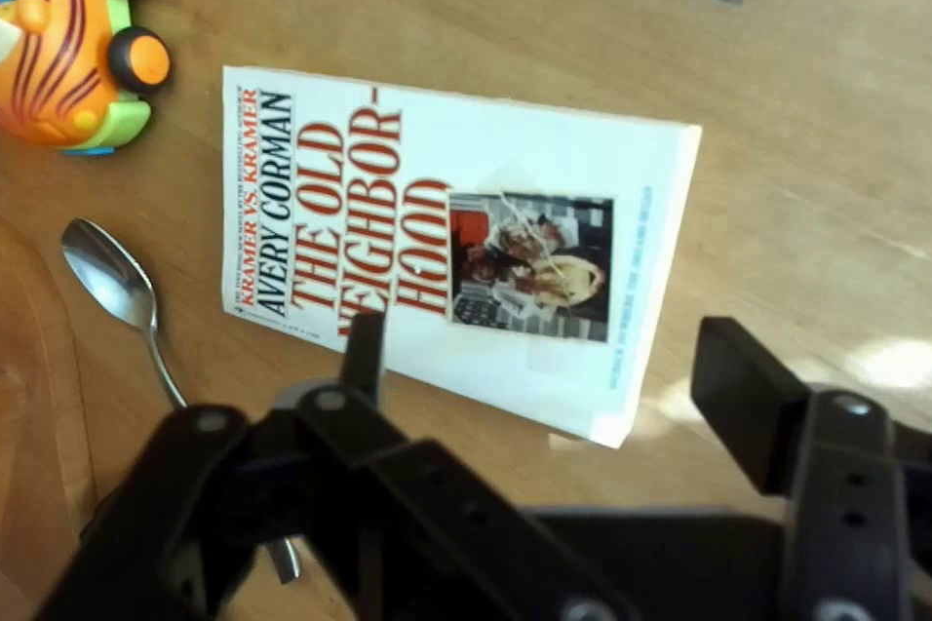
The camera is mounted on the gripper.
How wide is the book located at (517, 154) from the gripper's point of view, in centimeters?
Approximately 10.6 cm.

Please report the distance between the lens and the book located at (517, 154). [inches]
The camera is 9.3 in from the book located at (517, 154).

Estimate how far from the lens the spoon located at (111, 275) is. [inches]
Close to 14.2 in.

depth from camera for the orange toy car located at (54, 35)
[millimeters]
The camera is 299 mm from the orange toy car located at (54, 35).

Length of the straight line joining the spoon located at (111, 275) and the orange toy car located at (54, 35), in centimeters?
It comes to 11.7 cm.

